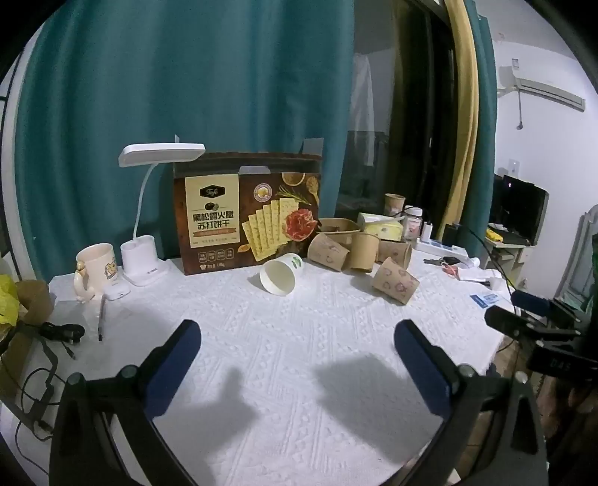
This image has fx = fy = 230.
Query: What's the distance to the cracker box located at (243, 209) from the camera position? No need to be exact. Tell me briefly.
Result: Its depth is about 46 centimeters.
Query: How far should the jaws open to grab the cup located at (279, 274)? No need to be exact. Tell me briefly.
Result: I'd estimate 7 centimeters.
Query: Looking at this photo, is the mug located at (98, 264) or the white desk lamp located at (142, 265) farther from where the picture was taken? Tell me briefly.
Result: I think the white desk lamp.
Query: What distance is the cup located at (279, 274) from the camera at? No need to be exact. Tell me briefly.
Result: Roughly 43 centimeters from the viewpoint.
